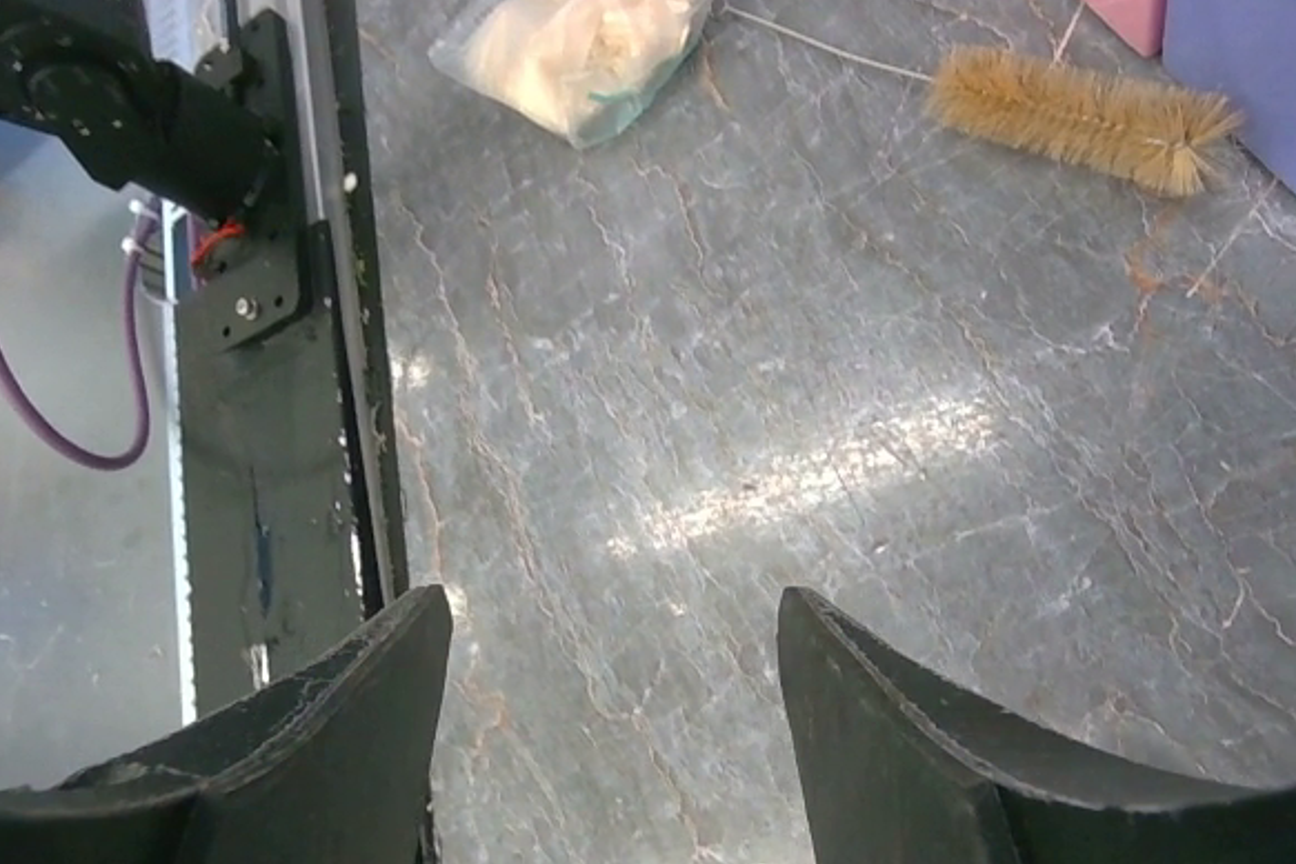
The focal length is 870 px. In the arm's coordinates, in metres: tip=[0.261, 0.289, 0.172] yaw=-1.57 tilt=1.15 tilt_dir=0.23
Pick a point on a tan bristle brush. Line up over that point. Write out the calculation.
Tan bristle brush: at (1148, 134)
Where the gripper would land: (836, 653)
Gap right in the image ≈ 0.106 m
Gap up in the image ≈ 0.142 m
Image right, in the arm's axes = (cos(yaw), sin(yaw)) = (cos(-1.57), sin(-1.57)) = (0.001, -1.000)
Image up, in the arm's axes = (-sin(yaw), cos(yaw)) = (1.000, 0.001)
Move = gap right * image right + gap up * image up = 0.106 * (0.001, -1.000) + 0.142 * (1.000, 0.001) = (0.142, -0.106) m
Target = tip + move = (0.261, 0.289) + (0.142, -0.106) = (0.403, 0.183) m
Length of the move = sqrt(0.142^2 + (-0.106)^2) = 0.177 m
Lined up already (within 0.02 m)? 0.177 >= 0.02, so no
